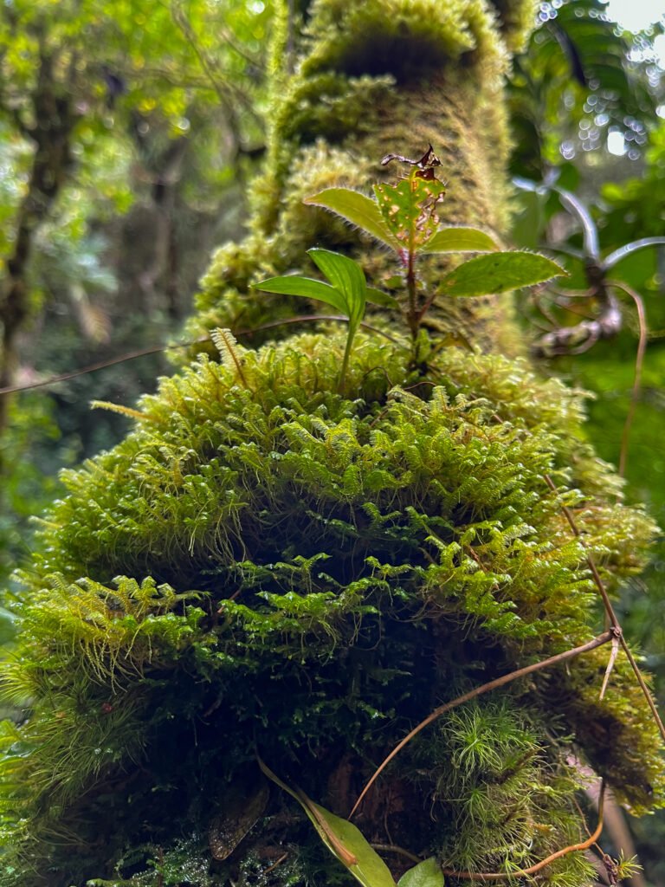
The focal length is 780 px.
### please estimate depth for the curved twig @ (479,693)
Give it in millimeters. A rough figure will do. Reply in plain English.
Depth: 204 millimeters.

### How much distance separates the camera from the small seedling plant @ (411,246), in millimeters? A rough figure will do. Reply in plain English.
It's roughly 237 millimeters from the lens.

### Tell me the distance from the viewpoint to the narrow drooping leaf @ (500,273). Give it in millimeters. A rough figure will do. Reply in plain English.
Maybe 238 millimeters.

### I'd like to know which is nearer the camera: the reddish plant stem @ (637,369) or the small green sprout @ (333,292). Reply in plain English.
The small green sprout sits closer.

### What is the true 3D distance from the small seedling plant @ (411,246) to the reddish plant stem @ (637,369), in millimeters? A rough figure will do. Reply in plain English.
It's about 113 millimeters.

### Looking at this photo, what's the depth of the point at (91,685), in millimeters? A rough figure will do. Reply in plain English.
Looks like 208 millimeters.

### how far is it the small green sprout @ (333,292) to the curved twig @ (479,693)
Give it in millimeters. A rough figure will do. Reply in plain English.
I'd say 118 millimeters.

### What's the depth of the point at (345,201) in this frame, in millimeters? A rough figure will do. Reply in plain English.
Estimated at 236 millimeters.

